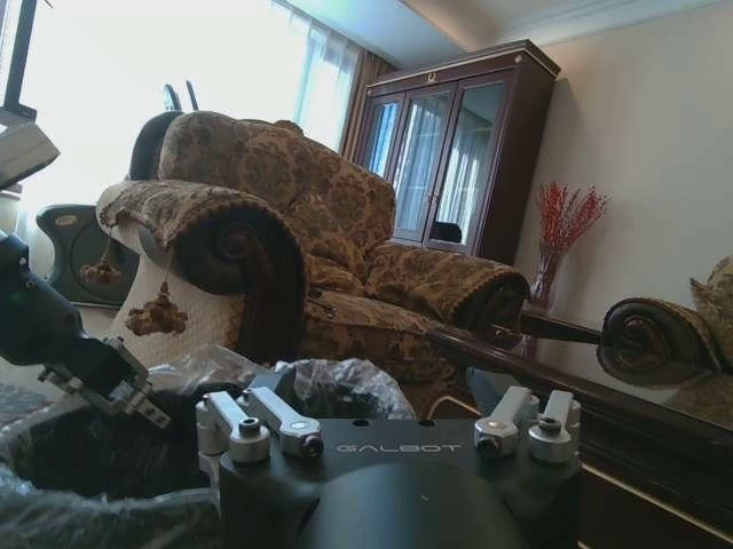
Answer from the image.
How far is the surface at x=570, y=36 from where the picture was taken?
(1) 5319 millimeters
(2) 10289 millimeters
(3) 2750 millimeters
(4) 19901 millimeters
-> 3
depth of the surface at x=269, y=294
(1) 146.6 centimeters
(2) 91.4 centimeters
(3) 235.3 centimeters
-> 2
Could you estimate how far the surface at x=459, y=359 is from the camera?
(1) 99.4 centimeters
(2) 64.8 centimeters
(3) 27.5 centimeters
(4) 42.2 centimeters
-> 2
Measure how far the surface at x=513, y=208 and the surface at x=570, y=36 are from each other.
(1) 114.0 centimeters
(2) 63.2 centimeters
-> 1
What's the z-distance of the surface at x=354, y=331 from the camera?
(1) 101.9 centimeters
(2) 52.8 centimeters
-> 1
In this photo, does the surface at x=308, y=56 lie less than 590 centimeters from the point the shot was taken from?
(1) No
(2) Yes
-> 2
